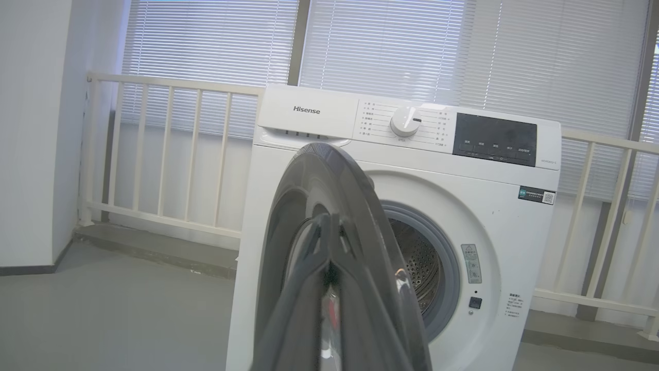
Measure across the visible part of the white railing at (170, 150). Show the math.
Physical size ~ 72.4 cm
Edges: (164, 223), (176, 79)
Size in pixels = sqrt((176 - 164)**2 + (223 - 79)**2) = 144 px
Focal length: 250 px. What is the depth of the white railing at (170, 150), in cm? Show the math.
Depth = focal length * physical size / size in pixels = 250 * 72.4 / 144 = 125.7 cm
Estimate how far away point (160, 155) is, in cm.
127.3
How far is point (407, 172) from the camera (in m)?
0.435
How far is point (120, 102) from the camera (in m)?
1.254
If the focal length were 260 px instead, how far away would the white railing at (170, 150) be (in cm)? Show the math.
Depth = focal length * physical size / size in pixels = 260 * 72.4 / 144 = 130.7 cm
